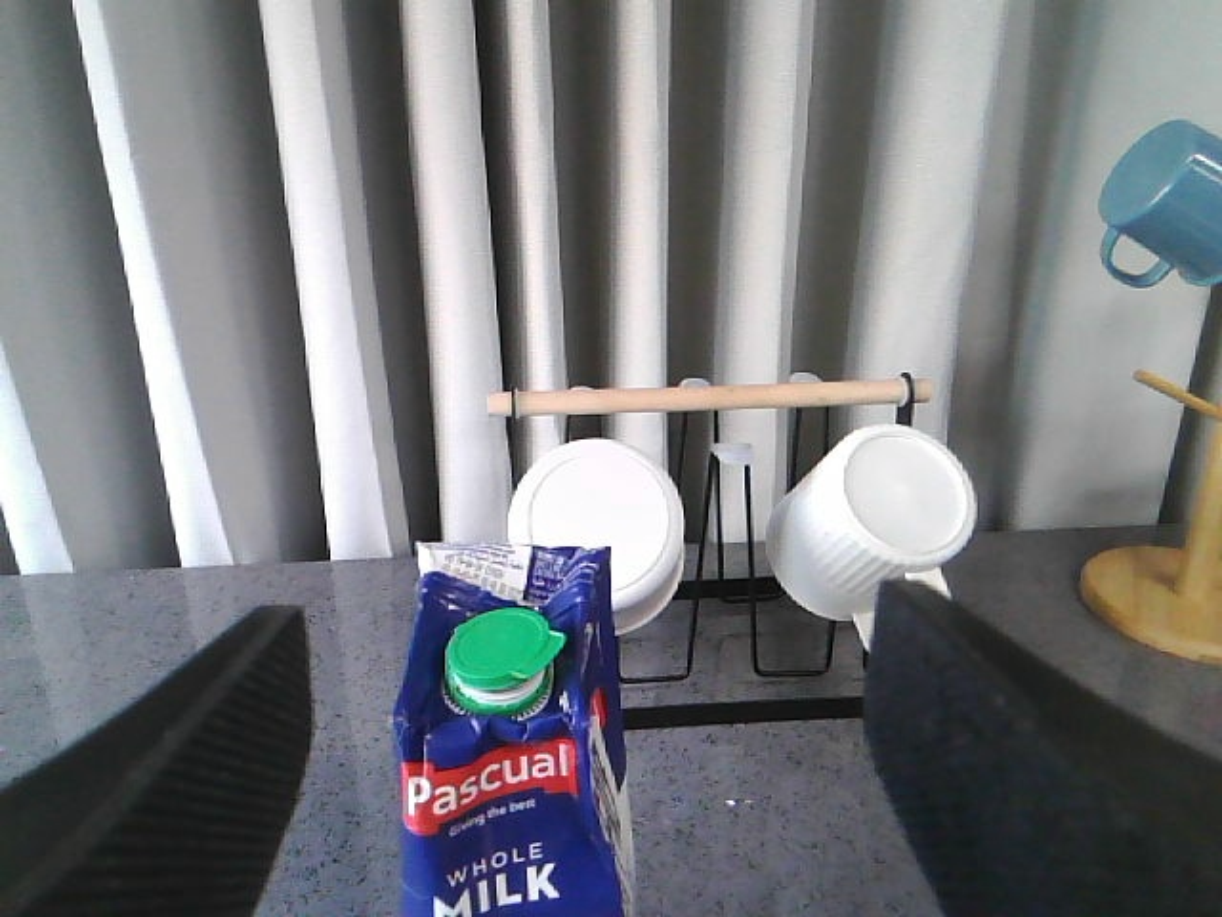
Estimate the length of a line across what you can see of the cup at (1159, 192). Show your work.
Actual size ~ 8.8 cm
Opposite edges: (1159, 127), (1159, 279)
Size in pixels = 279 - 127 = 152 px
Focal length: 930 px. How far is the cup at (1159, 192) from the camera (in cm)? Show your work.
Distance from the camera = focal length * actual size / size in pixels = 930 * 8.8 / 152 = 53.8 cm
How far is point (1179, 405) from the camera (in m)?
0.69
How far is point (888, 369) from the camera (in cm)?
66.4
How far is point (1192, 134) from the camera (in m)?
0.52
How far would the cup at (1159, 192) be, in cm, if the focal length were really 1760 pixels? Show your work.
Distance from the camera = focal length * actual size / size in pixels = 1760 * 8.8 / 152 = 101.9 cm
